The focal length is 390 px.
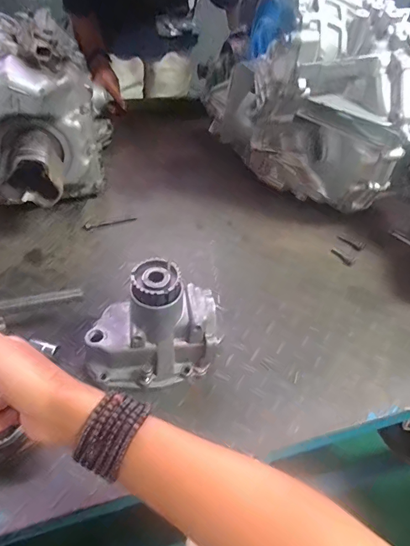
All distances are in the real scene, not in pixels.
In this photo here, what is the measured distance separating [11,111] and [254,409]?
0.560 metres

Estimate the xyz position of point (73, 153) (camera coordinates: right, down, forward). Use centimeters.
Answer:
(-24.0, -21.7, 71.0)

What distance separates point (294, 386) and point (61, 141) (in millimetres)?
556

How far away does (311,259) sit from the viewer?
29.10 inches

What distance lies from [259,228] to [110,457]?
0.593 metres

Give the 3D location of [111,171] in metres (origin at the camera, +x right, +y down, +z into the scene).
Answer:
(-0.216, -0.233, 0.898)

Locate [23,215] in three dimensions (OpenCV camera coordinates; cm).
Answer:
(-37.3, -11.9, 80.3)

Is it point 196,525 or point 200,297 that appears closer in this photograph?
point 196,525

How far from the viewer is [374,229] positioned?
0.798 m

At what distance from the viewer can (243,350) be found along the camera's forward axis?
57.7 centimetres

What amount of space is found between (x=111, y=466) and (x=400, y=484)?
1087 mm

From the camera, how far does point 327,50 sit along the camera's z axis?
588 mm

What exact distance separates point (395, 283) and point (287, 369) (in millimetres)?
282

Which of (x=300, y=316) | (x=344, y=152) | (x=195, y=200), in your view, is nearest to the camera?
(x=300, y=316)

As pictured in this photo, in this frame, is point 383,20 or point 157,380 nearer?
point 157,380

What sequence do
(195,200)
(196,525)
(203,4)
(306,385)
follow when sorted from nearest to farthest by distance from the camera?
1. (196,525)
2. (306,385)
3. (195,200)
4. (203,4)

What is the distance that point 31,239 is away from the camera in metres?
0.742

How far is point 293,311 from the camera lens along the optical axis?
634 mm

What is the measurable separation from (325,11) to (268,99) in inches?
5.49

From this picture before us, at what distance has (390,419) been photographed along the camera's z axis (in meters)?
0.527

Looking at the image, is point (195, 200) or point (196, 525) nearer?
point (196, 525)

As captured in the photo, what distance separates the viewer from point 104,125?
957 mm

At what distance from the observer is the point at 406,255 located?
2.423 ft
